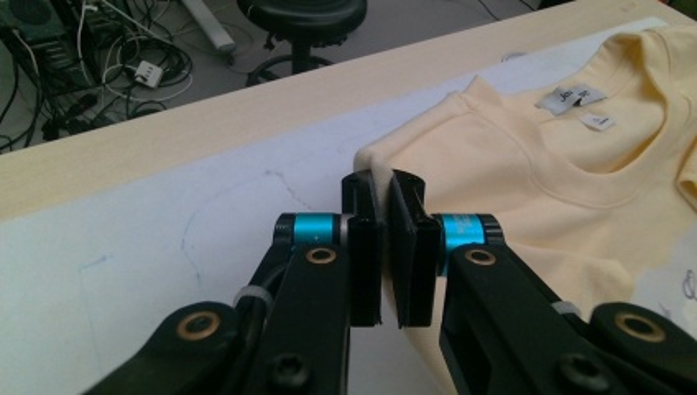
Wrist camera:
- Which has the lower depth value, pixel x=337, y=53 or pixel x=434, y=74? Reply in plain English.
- Pixel x=434, y=74 is in front.
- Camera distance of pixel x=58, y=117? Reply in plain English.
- 1.053 meters.
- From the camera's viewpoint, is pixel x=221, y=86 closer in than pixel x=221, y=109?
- no
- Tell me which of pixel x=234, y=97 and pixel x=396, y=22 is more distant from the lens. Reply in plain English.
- Pixel x=396, y=22, I'd say.
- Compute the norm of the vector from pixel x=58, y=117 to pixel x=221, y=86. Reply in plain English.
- Roughly 0.480 meters.
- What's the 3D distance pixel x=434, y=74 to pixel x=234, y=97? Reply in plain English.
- The distance is about 0.188 meters.
